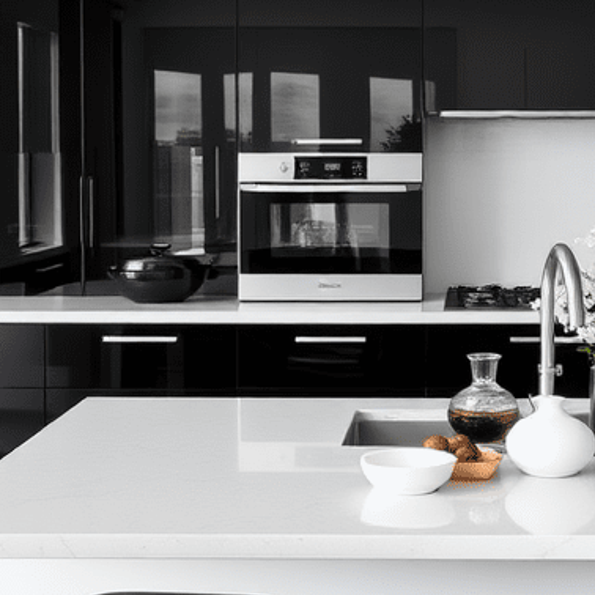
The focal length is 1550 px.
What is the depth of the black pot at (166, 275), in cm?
546.9
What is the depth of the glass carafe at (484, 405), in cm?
281.6
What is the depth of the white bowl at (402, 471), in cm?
238.3
